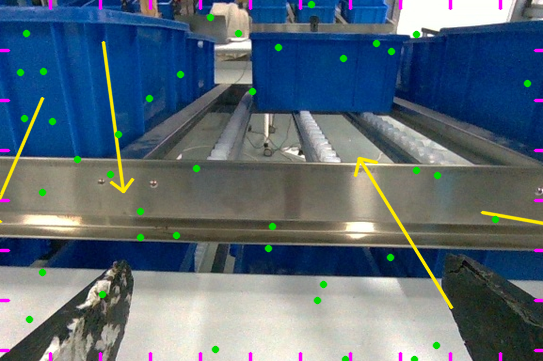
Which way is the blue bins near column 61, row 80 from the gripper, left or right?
Left.
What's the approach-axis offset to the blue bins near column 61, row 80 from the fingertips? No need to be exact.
12 inches.
